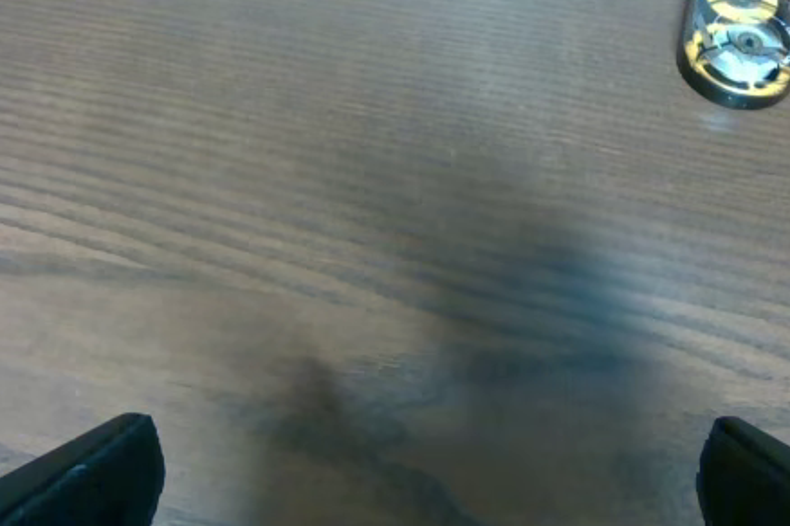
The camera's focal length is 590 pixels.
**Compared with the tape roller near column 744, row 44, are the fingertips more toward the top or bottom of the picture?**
bottom

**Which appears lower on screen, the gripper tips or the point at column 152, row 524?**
the point at column 152, row 524

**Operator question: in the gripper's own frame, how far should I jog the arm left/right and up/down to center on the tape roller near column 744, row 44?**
12.3 centimetres to the right, 4.2 centimetres up

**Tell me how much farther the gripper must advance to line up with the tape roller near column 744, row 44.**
16.5 centimetres

